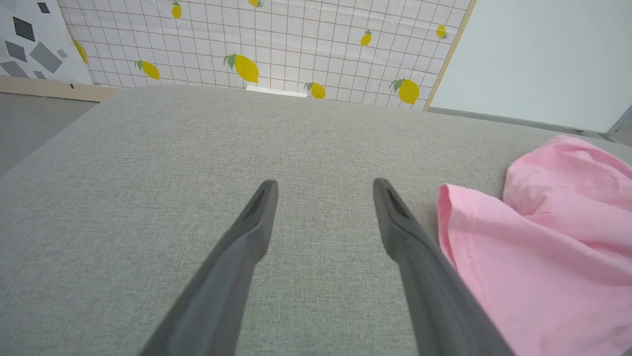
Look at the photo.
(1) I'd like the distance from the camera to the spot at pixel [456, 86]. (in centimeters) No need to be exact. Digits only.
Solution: 100
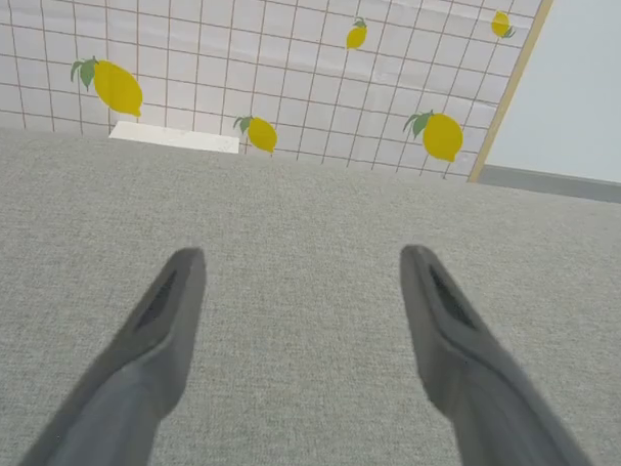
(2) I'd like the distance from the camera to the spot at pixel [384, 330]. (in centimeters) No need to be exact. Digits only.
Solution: 26
